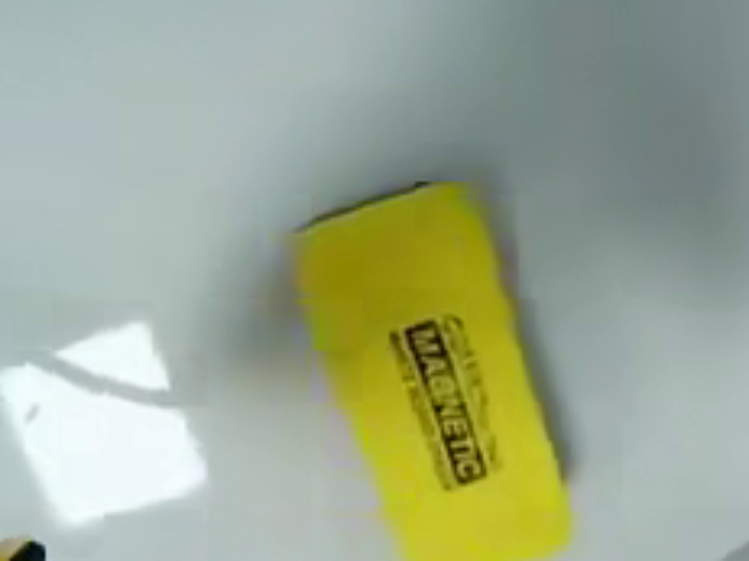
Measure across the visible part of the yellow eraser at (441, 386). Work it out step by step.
Physical span: about 4.6 cm
Edge pixels: (350, 417), (522, 360)
Apparent span = sqrt((522 - 350)^2 + (417 - 360)^2) = 181 px
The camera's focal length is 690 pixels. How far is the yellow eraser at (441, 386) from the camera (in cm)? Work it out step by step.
Depth = focal length * physical span / apparent span = 690 * 4.6 / 181 = 17.5 cm
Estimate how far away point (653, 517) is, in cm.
21.5
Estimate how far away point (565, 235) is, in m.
0.20
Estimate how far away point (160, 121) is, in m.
0.18
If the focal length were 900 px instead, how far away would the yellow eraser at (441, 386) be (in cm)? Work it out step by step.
Depth = focal length * physical span / apparent span = 900 * 4.6 / 181 = 22.9 cm
